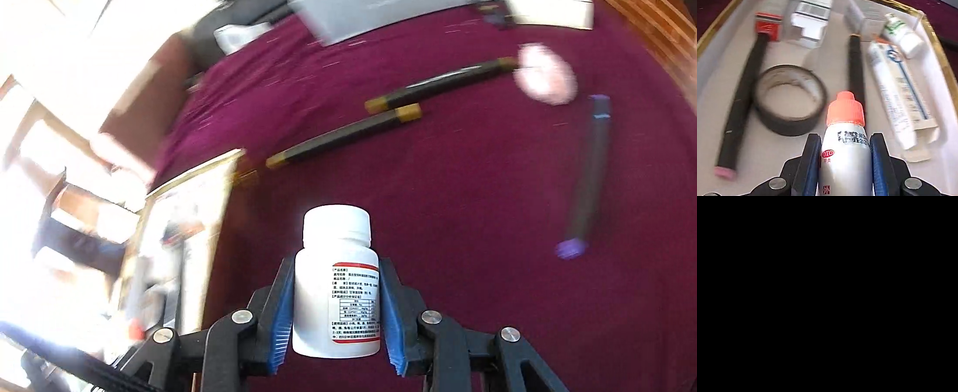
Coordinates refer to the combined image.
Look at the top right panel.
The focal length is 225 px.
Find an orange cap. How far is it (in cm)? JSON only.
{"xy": [845, 111], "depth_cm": 11.8}
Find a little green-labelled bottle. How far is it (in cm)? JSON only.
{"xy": [902, 35], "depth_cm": 25.9}
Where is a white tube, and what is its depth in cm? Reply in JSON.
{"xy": [897, 93], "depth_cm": 20.3}
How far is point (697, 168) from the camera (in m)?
0.12
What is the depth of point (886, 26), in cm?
26.7
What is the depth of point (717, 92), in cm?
16.3
